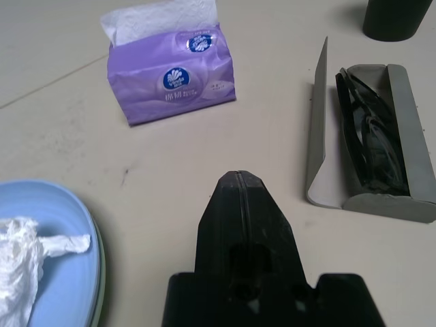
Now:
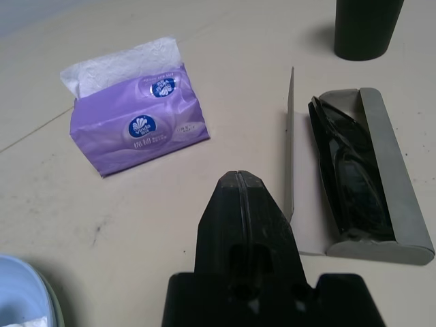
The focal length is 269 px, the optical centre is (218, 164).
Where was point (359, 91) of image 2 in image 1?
[386, 67]
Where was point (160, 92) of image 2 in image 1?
[196, 48]
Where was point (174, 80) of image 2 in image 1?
[210, 36]
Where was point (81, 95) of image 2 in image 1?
[117, 43]
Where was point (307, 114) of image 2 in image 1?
[334, 85]
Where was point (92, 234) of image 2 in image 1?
[121, 176]
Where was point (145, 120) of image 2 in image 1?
[180, 73]
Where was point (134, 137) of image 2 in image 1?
[167, 88]
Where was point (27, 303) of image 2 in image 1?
[67, 224]
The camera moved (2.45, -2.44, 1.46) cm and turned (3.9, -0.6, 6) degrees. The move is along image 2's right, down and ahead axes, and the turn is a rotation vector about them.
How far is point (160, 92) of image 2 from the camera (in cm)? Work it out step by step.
Same point in image 1: (196, 48)
Lens distortion: small
Corrected for the turn = (196, 48) rotated by (-3.9, 0.6, -6) degrees = (189, 72)
Parallax in x = 189 - 160 = 29 px
Pixels from centre = 189 - 218 = -29 px
Depth = (focal length × move right - pixels from centre × move ahead) / parallax = (269 × 2.45 - (-29) × 1.46) / 29 = (659.05 - (-42.34)) / 29 = 701.39 / 29 = 24.2 cm
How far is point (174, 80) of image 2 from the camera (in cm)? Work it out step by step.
Same point in image 1: (210, 36)
Lens distortion: small
Corrected for the turn = (210, 36) rotated by (-3.9, 0.6, -6) degrees = (201, 59)
Parallax in x = 201 - 174 = 27 px
Pixels from centre = 201 - 218 = -17 px
Depth = (focal length × move right - pixels from centre × move ahead) / parallax = (269 × 2.45 - (-17) × 1.46) / 27 = (659.05 - (-24.82)) / 27 = 683.87 / 27 = 25.3 cm
